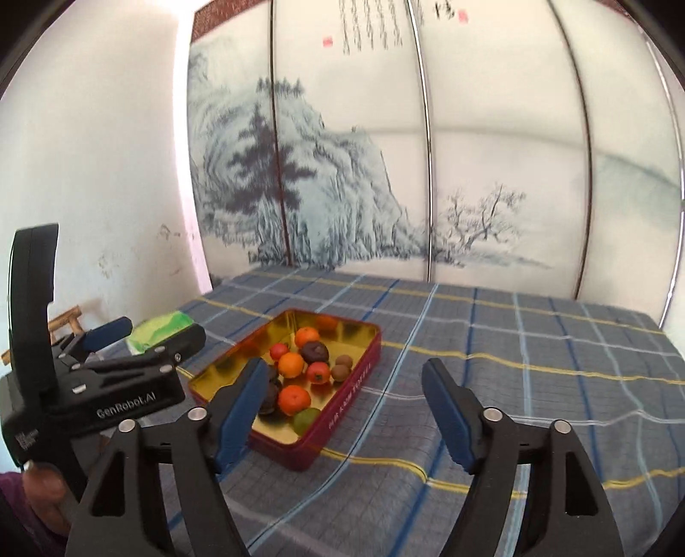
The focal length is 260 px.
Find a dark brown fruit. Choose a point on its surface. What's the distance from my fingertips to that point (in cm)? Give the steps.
Where the fingertips would meet: at (345, 363), depth ≈ 12.9 cm
Dark brown fruit: at (315, 351), depth ≈ 37.9 cm
Forward = object depth − fingertip depth = 37.9 − 12.9 = 25.0 cm
Right of the fingertips ≈ -4.3 cm
Down from the fingertips ≈ 5.2 cm
Straight-line distance = √(forward² + right² + down²) = √(25.0² + (-4.3)² + 5.2²) = 25.9 cm
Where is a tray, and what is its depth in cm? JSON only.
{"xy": [334, 405], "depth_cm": 25.9}
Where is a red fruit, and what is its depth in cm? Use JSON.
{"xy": [317, 372], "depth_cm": 33.7}
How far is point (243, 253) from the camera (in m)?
1.018
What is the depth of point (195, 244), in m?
1.113
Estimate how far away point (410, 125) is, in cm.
63.1
